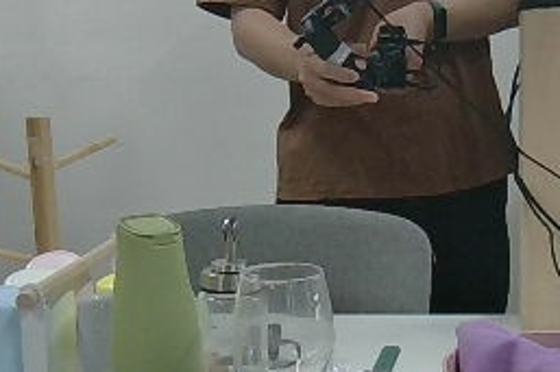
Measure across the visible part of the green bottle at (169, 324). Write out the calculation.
Actual size ≈ 6.0 cm
Opposite edges: (114, 324), (199, 324)
Apparent size = 199 - 114 = 85 px
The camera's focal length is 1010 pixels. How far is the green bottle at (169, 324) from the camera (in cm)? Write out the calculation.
Depth = focal length × actual size / apparent size = 1010 × 6.0 / 85 = 71.3 cm
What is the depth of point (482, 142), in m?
1.639
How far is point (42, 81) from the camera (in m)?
2.536
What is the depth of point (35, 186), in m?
1.056
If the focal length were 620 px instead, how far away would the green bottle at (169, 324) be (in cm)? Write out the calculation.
Depth = focal length × actual size / apparent size = 620 × 6.0 / 85 = 43.8 cm
